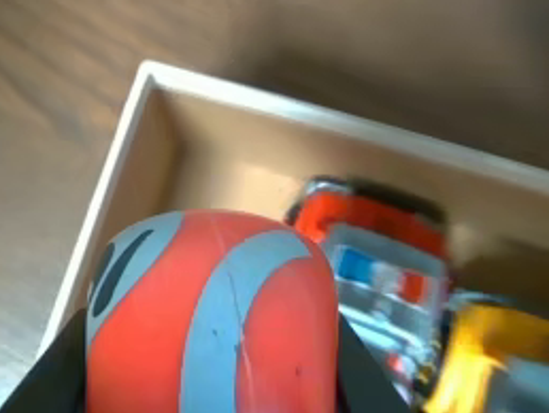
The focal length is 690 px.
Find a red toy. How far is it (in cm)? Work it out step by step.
Pixel: (213, 303)
Edge pixels: (88, 354), (335, 354)
Apparent span = 335 − 88 = 247 px
Physical span ≈ 2.8 cm
Depth = focal length × physical span ÷ apparent span = 690 × 2.8 ÷ 247 = 7.8 cm
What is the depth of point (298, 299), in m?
0.081
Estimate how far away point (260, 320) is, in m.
0.077
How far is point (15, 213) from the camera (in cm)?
29.9
